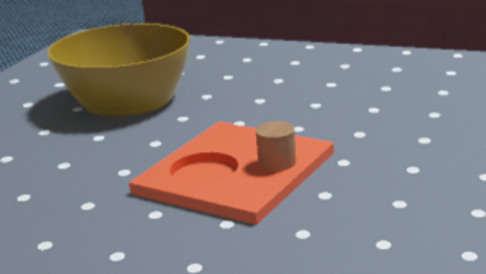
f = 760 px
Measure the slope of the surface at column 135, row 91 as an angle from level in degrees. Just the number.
66
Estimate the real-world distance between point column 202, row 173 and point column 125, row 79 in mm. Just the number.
135
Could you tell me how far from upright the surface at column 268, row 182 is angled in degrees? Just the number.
90
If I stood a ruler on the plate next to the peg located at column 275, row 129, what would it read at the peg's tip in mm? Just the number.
28
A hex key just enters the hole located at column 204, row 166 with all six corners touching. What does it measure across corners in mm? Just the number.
52
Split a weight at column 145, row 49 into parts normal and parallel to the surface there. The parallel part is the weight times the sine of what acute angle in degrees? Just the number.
68
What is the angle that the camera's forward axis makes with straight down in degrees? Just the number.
66
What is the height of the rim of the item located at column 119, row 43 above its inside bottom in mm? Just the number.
52
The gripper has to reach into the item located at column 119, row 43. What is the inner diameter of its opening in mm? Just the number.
126
